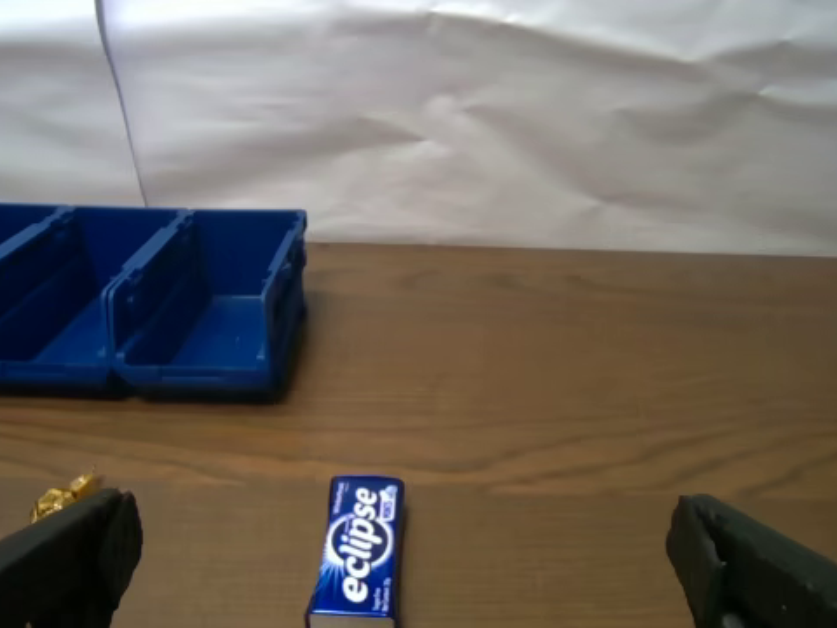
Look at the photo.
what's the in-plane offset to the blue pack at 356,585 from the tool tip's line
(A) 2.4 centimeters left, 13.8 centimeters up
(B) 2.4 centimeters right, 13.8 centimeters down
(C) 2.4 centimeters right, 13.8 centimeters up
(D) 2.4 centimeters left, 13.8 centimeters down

D

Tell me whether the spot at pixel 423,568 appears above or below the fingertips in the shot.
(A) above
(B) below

B

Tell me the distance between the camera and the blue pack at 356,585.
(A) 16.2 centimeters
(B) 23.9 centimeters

B

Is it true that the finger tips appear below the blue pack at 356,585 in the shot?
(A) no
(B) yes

A

